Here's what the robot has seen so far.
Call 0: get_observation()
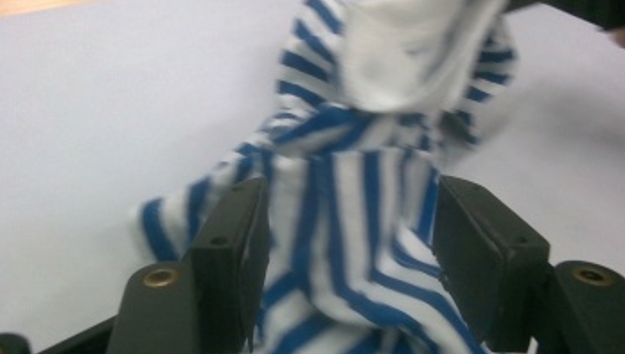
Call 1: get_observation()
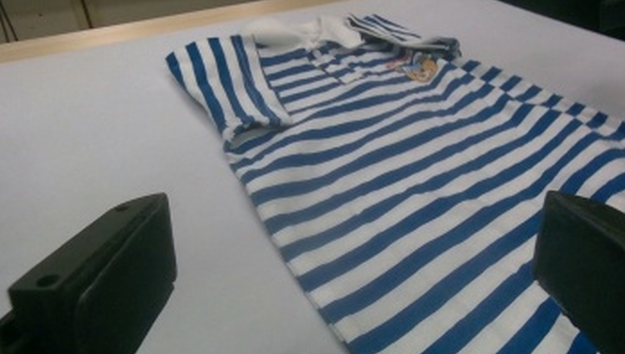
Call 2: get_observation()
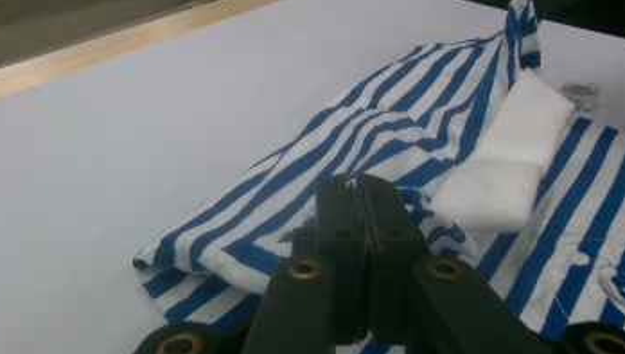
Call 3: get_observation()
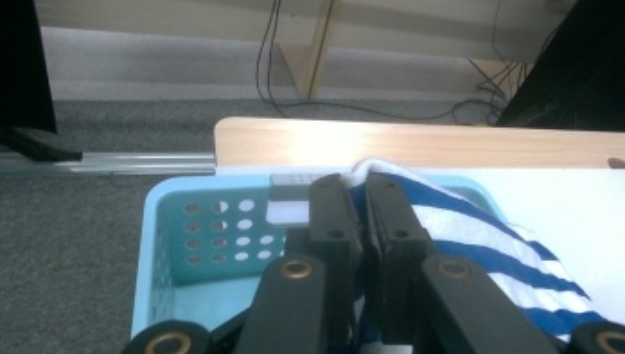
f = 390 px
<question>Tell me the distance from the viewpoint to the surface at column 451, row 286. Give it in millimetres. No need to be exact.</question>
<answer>65 millimeters</answer>
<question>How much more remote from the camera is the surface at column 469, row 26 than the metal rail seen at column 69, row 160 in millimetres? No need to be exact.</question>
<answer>428 millimeters</answer>
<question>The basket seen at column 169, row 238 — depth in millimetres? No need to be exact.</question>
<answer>226 millimeters</answer>
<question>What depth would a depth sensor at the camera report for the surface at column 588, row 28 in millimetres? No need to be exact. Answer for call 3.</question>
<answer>1228 millimeters</answer>
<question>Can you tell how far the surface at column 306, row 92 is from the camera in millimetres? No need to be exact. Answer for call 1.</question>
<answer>312 millimeters</answer>
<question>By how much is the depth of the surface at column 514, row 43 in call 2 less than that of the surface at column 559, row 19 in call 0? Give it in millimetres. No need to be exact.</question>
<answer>217 millimeters</answer>
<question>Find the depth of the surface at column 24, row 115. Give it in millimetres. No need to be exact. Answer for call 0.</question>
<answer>229 millimeters</answer>
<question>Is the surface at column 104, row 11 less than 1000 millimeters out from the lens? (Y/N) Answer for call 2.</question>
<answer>N</answer>
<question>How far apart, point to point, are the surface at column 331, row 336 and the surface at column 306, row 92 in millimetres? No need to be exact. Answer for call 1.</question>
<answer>201 millimeters</answer>
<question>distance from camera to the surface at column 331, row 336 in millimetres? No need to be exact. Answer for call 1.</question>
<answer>164 millimeters</answer>
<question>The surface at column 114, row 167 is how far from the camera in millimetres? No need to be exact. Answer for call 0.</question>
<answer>213 millimeters</answer>
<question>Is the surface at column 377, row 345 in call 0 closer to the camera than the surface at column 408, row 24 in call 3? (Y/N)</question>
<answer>Y</answer>
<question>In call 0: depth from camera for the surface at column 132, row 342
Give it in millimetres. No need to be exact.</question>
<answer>51 millimeters</answer>
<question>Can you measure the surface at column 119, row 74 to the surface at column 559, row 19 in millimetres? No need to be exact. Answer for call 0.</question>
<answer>465 millimeters</answer>
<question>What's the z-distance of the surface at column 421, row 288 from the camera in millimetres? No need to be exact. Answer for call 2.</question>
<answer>66 millimeters</answer>
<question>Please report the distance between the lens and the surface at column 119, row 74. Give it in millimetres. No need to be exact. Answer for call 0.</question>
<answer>267 millimeters</answer>
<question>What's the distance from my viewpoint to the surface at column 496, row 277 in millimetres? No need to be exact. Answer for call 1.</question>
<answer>191 millimeters</answer>
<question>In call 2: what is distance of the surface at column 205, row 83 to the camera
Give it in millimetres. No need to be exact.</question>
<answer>324 millimeters</answer>
